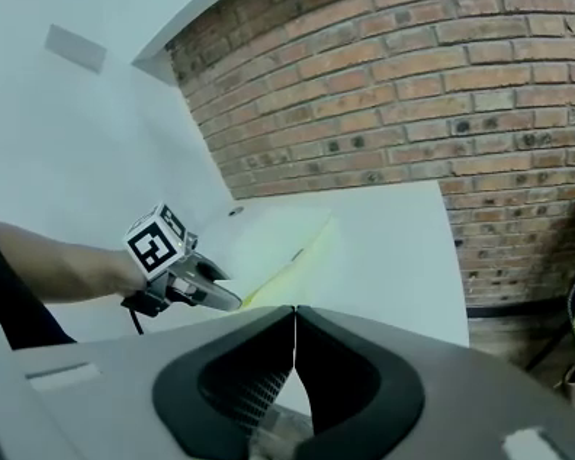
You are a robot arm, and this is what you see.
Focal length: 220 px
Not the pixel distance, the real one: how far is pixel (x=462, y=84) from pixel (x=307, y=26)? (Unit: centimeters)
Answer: Close to 42.2 cm.
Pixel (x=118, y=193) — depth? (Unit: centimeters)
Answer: I'd estimate 65.2 cm.
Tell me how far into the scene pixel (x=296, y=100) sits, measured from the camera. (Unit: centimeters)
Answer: Pixel (x=296, y=100) sits about 56.8 cm away.
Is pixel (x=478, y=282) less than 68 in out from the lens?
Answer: Yep.
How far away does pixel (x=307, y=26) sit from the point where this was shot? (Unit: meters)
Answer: Maybe 0.417 m.
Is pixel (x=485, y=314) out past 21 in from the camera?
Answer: Yep.
